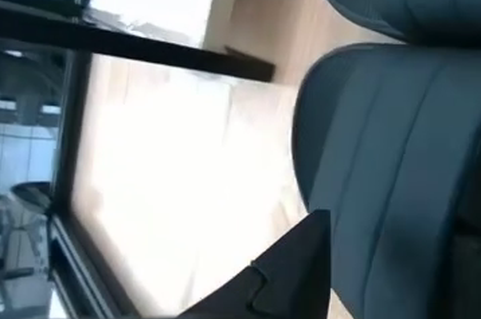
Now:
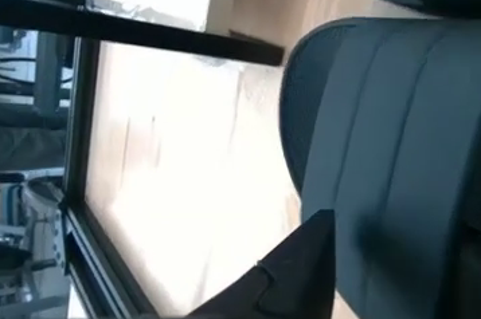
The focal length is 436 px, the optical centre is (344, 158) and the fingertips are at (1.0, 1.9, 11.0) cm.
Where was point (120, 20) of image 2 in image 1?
[115, 35]
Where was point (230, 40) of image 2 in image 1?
[224, 57]
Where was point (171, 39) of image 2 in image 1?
[166, 54]
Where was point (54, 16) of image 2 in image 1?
[49, 29]
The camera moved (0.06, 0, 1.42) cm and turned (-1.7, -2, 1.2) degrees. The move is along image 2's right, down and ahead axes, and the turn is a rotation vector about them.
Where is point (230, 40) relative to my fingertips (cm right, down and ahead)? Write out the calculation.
Same point in image 1: (224, 57)
Lens distortion: small
Without the rotation = (224, 57) rotated by (1.7, 2, -1.2) degrees = (237, 47)
Disparity in x = 237 − 230 = 7 px, too small to triangulate
Depth ≈ 20.7 cm
Right of the camera = (x − centre x) × depth ÷ focal length = (230 − 344) × 20.7 ÷ 436 = -5.4 cm
Down from the camera = (y − centre y) × depth ÷ focal length = (40 − 158) × 20.7 ÷ 436 = -5.6 cm
Offset = (right, down, depth) − fingertips = (-5.4, -5.6, 20.7) − (1.0, 1.9, 11.0) = (-6.4, -7.5, 9.7) cm
Between the fingers? no
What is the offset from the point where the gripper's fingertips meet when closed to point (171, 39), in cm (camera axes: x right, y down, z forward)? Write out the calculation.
Same point in image 1: (166, 54)
Lens distortion: small
Without the rotation = (166, 54) rotated by (1.7, 2, -1.2) degrees = (180, 45)
Disparity in x = 180 − 171 = 9 px, too small to triangulate
Depth ≈ 18.8 cm
Right of the camera = (x − centre x) × depth ÷ focal length = (171 − 344) × 18.8 ÷ 436 = -7.5 cm
Down from the camera = (y − centre y) × depth ÷ focal length = (39 − 158) × 18.8 ÷ 436 = -5.1 cm
Offset = (right, down, depth) − fingertips = (-7.5, -5.1, 18.8) − (1.0, 1.9, 11.0) = (-8.5, -7.0, 7.8) cm
Between the fingers? no
